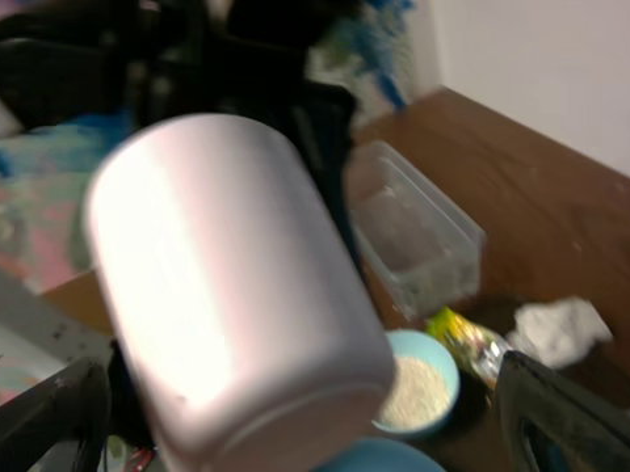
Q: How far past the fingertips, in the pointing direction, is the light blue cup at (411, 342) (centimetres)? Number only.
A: 33.2
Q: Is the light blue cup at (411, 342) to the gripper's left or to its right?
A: right
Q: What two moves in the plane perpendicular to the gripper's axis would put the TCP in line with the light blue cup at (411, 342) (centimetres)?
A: right 12.4 and down 25.4
